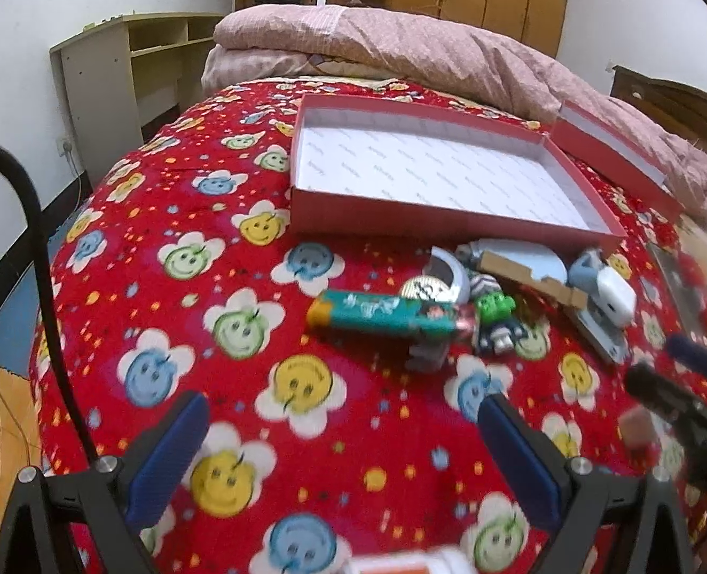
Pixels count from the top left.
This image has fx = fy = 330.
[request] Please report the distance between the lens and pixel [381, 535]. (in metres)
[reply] Maybe 0.103m.
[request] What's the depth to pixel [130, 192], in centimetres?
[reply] The depth is 20.7cm.
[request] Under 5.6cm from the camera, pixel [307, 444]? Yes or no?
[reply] no
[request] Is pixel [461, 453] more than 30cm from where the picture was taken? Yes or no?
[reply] no
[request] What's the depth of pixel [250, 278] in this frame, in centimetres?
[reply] Approximately 17.3cm.
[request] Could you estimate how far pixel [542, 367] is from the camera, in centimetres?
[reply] Looks like 16.0cm.
